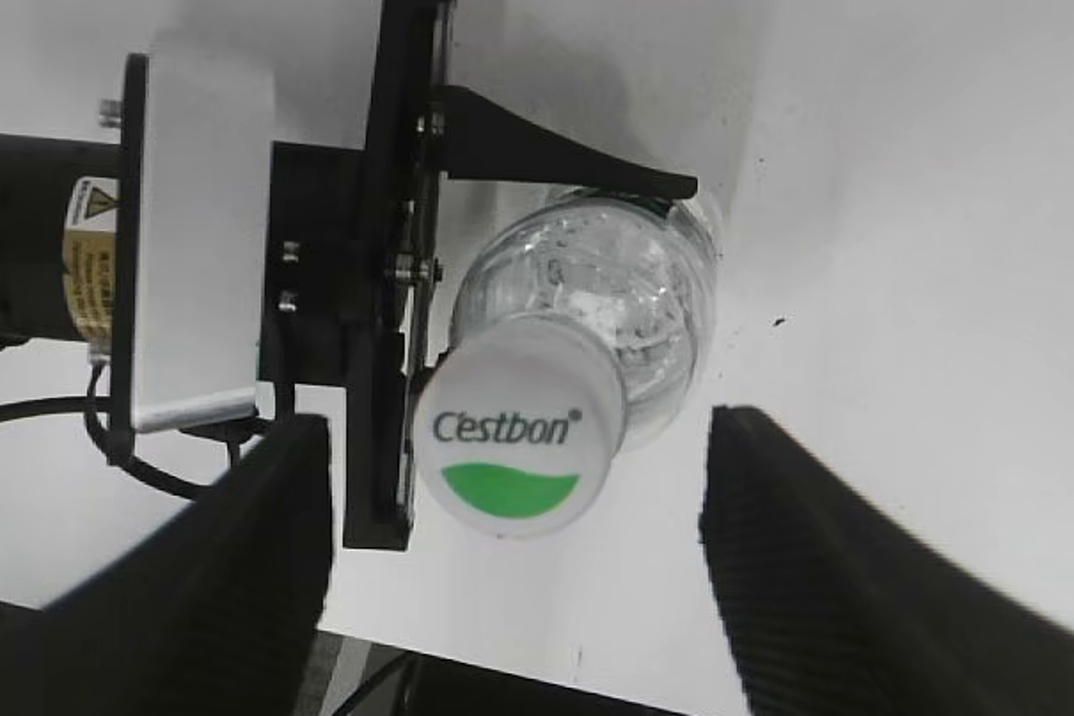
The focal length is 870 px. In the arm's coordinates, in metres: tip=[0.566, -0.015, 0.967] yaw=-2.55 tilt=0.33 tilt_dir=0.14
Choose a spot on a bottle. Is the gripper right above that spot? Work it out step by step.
Bottle: pixel (615, 299)
Going straight down, the gripper lands at: (529, 462)
Gap right in the picture ≈ 0.001 m
Gap up in the picture ≈ 0.007 m
Picture right, in the arm's axes = (cos(yaw), sin(yaw)) = (cos(-2.55), sin(-2.55)) = (-0.830, -0.558)
Picture up, in the arm's axes = (-sin(yaw), cos(yaw)) = (0.558, -0.830)
Move = gap right × picture right + gap up × picture up = 0.001 × (-0.830, -0.558) + 0.007 × (0.558, -0.830) = (0.003, -0.006) m
New position = tip + move = (0.566, -0.015) + (0.003, -0.006) = (0.569, -0.021) m
Distance to move = √(0.003² + (-0.006)²) = 0.007 m
Lined up (within 0.02 m)? 0.007 < 0.02, so yes
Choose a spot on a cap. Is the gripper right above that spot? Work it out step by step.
Cap: pixel (510, 443)
Going straight down, the gripper lands at: (529, 462)
Gap right in the picture ≈ -0.003 m
Gap up in the picture ≈ 0.003 m
Picture right, in the arm's axes = (cos(yaw), sin(yaw)) = (cos(-2.55), sin(-2.55)) = (-0.830, -0.558)
Picture up, in the arm's axes = (-sin(yaw), cos(yaw)) = (0.558, -0.830)
Move = gap right × picture right + gap up × picture up = -0.003 × (-0.830, -0.558) + 0.003 × (0.558, -0.830) = (0.004, -0.001) m
New position = tip + move = (0.566, -0.015) + (0.004, -0.001) = (0.570, -0.016) m
Distance to move = √(0.004² + (-0.001)²) = 0.004 m
Lined up (within 0.02 m)? 0.004 < 0.02, so yes
